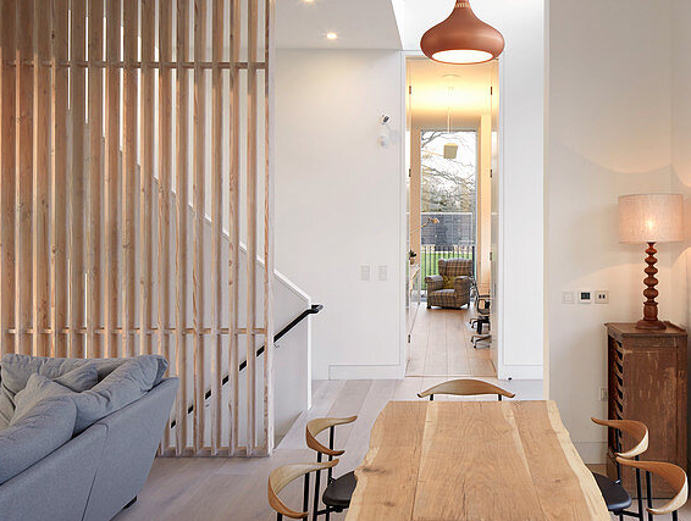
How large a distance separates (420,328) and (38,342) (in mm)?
7422

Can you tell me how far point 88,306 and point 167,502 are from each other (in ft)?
5.20

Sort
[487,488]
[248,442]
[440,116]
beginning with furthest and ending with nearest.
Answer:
[440,116] → [248,442] → [487,488]

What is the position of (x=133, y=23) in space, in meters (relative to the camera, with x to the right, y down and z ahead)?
(-1.38, -1.55, 5.47)

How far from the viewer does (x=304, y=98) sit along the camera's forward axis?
8.07 metres

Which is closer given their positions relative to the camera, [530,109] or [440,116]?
[530,109]

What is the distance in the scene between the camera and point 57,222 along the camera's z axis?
5461 mm

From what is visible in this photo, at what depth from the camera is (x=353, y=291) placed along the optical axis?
317 inches

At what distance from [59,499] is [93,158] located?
9.35ft

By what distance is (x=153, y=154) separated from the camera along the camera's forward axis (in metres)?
5.46

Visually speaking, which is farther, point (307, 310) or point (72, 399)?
point (307, 310)

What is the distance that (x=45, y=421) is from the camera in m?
3.31

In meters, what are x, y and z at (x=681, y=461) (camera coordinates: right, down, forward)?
(1.90, 1.14, 4.28)

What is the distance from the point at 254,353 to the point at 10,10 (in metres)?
2.77

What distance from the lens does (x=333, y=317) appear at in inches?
318

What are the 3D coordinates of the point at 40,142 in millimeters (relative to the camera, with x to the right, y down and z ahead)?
(-1987, -766, 5476)

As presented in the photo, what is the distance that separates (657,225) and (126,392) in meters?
3.00

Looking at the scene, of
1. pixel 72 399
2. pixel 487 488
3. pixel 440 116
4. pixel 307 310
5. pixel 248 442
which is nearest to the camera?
pixel 487 488

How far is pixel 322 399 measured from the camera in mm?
7138

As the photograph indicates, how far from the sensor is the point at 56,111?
5495 millimetres

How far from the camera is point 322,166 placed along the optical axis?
805cm

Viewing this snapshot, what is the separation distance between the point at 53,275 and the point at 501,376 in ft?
14.7

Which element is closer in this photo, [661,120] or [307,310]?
[661,120]
